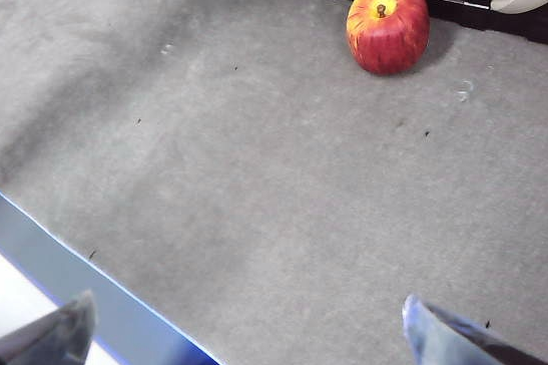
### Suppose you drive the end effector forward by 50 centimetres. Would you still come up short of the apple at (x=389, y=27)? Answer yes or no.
no

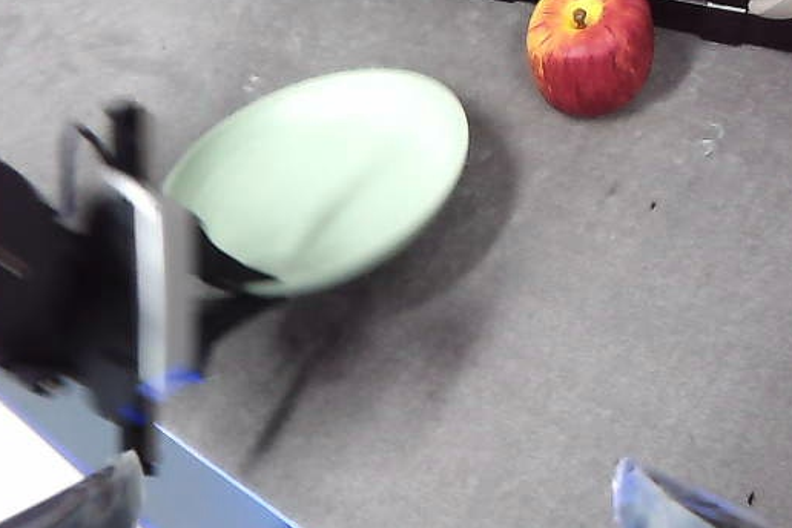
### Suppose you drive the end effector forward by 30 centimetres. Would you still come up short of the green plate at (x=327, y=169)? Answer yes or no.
yes

